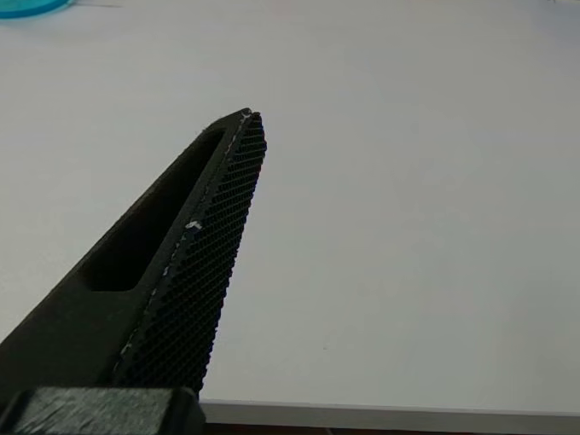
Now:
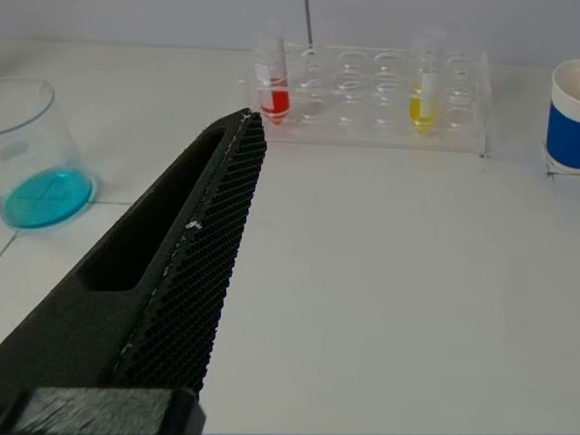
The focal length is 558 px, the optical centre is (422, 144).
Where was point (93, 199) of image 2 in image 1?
[72, 2]
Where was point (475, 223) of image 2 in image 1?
[475, 27]
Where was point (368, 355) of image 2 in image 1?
[364, 111]
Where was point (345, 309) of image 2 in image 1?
[339, 79]
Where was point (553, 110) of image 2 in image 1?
out of view
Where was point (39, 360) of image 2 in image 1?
on the gripper
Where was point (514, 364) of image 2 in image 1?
[520, 121]
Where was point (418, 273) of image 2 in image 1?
[416, 58]
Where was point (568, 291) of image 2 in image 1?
[574, 73]
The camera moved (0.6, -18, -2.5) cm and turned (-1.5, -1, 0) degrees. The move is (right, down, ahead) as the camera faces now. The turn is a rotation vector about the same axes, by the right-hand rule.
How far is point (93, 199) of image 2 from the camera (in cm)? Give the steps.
Same point in image 1: (72, 2)
Lens distortion: small
Without the rotation = (72, 2) rotated by (1.5, 1, 0) degrees = (83, -12)
Parallax in y = -12 - 199 = -211 px
Pixels from centre = -12 - 144 = -156 px
Depth = (focal length · move down - pixels from centre · move ahead) / parallax = (558 · (-18) - (-156) · (-2.5)) / (-211) = (-10044 - 390) / (-211) = -10434 / (-211) = 49.5 cm
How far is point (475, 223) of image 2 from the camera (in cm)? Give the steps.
Same point in image 1: (475, 27)
Lens distortion: small
Without the rotation = (475, 27) rotated by (1.5, 1, 0) degrees = (485, 11)
Parallax in y = 11 - 223 = -212 px
Pixels from centre = 11 - 144 = -133 px
Depth = (focal length · move down - pixels from centre · move ahead) / parallax = (558 · (-18) - (-133) · (-2.5)) / (-212) = (-10044 - 332.5) / (-212) = -10376.5 / (-212) = 48.9 cm
